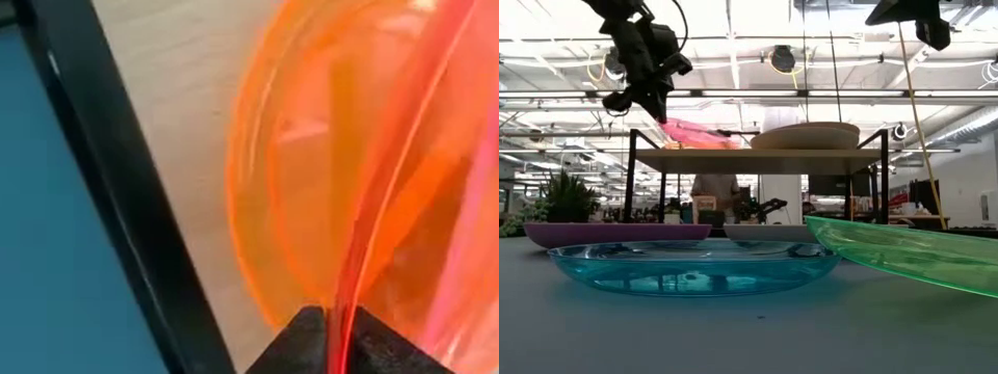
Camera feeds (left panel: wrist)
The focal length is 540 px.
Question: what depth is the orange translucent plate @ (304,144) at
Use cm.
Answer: 16.3

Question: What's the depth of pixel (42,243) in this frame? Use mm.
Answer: 281

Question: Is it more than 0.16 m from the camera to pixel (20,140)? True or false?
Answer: True

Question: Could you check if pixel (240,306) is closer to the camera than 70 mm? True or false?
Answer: False

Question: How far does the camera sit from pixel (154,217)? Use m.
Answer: 0.135

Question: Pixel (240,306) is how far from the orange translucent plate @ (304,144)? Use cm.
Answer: 5.2

